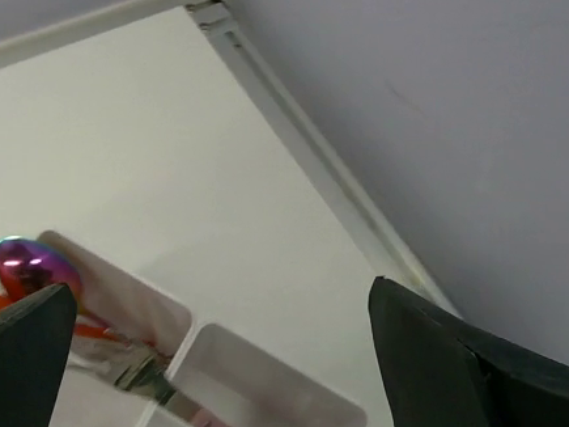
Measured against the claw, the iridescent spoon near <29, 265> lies left.
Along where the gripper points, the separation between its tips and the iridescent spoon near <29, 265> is 72 mm.
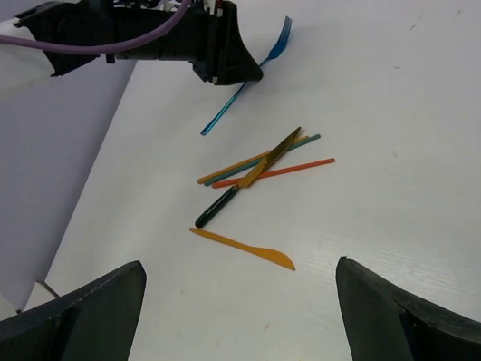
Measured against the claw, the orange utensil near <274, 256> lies right.
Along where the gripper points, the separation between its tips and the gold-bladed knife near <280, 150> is 273 mm.
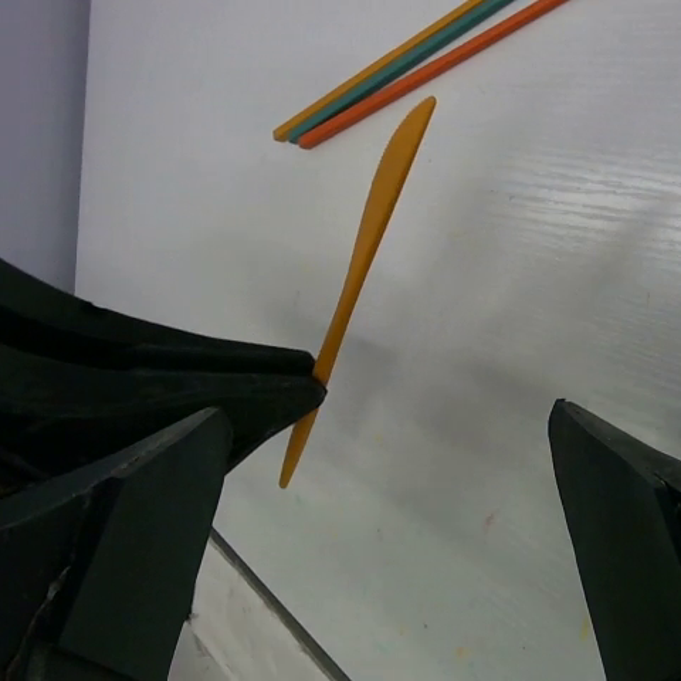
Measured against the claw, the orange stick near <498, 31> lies right.
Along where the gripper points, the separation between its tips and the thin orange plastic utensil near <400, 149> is 59 mm.
